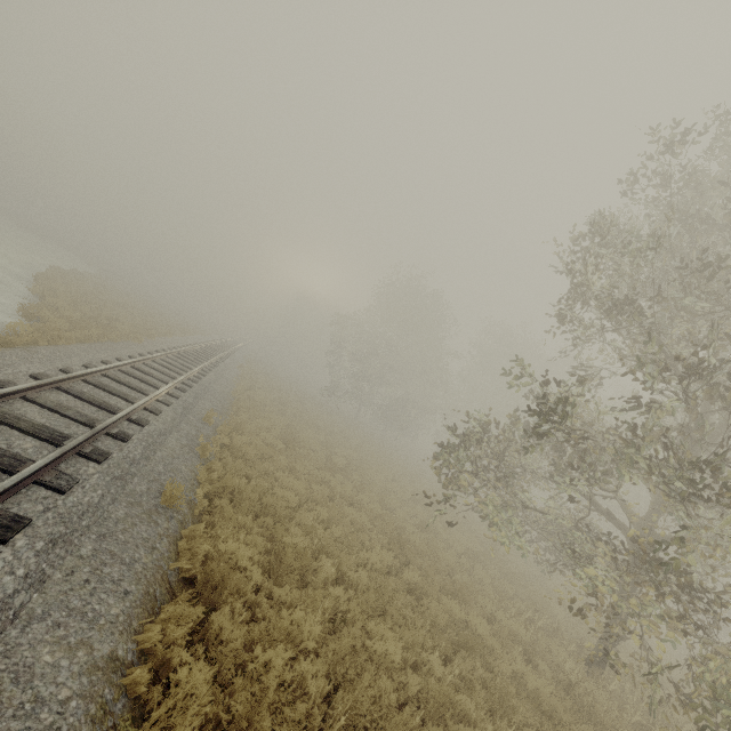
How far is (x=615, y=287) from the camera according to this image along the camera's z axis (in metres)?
7.91

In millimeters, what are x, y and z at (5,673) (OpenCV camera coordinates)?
(-2989, 2553, 3031)

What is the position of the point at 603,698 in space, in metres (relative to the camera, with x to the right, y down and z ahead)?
(5.56, 7.78, 8.54)

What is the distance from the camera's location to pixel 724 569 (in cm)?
1178

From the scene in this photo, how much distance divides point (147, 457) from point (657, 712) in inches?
559

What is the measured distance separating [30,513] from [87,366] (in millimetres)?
7109

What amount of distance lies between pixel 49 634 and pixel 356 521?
27.8ft

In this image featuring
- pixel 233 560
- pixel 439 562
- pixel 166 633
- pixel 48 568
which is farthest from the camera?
pixel 439 562

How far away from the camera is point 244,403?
61.5 feet

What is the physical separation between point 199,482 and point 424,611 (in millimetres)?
6000

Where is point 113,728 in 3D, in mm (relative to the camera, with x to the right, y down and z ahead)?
(-2292, 3300, 3326)

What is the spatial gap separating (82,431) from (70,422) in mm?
343

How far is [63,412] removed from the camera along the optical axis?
23.3 feet

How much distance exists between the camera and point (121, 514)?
221 inches

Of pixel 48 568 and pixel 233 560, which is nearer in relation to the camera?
pixel 48 568

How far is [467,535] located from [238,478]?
40.6 ft

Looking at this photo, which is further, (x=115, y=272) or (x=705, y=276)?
(x=115, y=272)

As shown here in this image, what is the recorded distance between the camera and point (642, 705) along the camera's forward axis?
9047 millimetres

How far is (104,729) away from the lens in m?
3.21

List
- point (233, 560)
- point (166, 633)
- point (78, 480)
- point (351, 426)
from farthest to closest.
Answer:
point (351, 426) → point (233, 560) → point (78, 480) → point (166, 633)

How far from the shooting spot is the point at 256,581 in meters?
6.33

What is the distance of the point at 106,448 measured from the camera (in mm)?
6879
